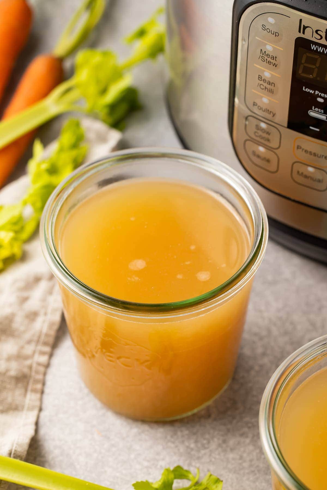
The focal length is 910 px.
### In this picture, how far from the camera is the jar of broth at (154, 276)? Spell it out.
Forty-four centimetres

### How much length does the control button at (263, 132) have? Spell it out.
Two centimetres

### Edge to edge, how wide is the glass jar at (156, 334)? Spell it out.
Nine centimetres

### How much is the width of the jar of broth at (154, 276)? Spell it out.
Ten centimetres

